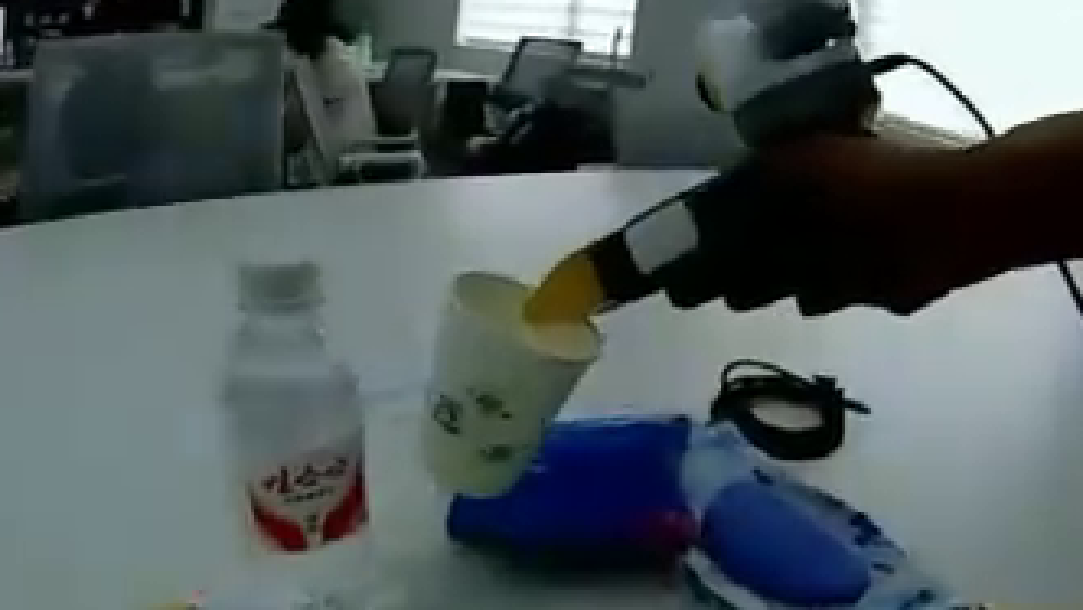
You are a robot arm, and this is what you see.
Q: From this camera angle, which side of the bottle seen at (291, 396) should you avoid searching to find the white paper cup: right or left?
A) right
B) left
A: B
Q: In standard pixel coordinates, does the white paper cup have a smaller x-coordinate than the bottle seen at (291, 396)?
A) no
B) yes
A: A
